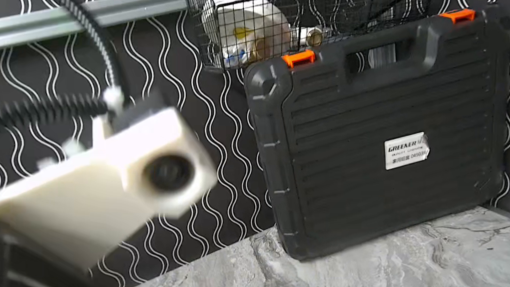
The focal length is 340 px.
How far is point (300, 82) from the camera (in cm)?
41.4
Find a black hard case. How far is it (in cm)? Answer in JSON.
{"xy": [329, 112], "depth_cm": 43.6}
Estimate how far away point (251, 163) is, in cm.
65.2
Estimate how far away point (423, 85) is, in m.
0.45
